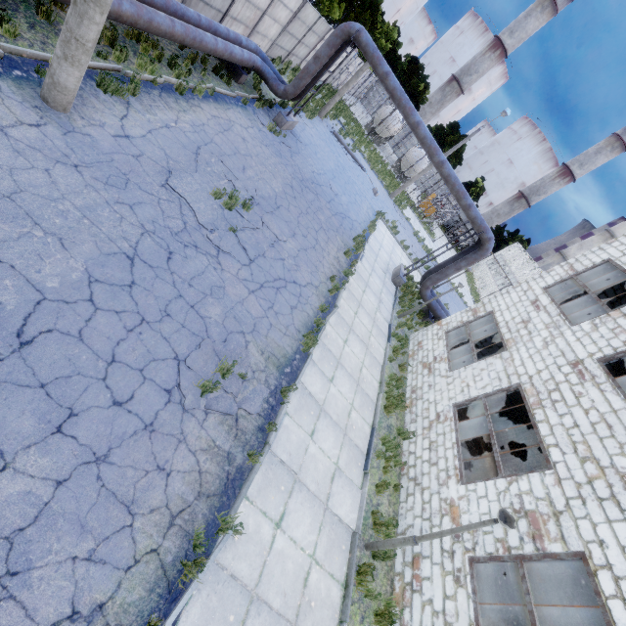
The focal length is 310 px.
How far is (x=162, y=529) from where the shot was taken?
175 inches

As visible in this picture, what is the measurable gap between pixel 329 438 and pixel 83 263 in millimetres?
6416

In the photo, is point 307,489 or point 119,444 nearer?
point 119,444

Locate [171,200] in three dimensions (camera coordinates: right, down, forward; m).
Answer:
(-3.46, -2.77, 7.66)

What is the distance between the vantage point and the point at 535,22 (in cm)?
7106

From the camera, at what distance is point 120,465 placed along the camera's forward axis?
443 cm

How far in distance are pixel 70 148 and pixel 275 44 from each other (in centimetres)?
1958

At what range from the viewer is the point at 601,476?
624 cm

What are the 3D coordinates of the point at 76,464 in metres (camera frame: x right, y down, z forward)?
(-3.08, 1.97, 4.08)

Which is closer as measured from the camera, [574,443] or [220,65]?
[574,443]

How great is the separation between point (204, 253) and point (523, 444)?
1876cm

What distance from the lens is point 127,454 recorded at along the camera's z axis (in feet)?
14.9

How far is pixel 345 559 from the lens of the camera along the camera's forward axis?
6.53 metres

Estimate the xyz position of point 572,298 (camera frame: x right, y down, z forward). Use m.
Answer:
(10.49, -0.57, 12.65)

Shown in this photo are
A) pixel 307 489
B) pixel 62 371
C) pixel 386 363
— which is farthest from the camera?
pixel 386 363

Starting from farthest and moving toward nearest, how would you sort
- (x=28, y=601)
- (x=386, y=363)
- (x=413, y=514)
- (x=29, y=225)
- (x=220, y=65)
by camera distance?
(x=220, y=65)
(x=386, y=363)
(x=413, y=514)
(x=29, y=225)
(x=28, y=601)

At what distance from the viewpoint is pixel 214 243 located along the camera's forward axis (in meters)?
8.02

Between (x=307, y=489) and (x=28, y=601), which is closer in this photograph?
(x=28, y=601)

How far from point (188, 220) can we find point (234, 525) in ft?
21.6

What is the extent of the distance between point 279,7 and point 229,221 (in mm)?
16362

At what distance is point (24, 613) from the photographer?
323 cm

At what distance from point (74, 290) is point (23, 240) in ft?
3.34

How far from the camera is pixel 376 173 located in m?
29.7
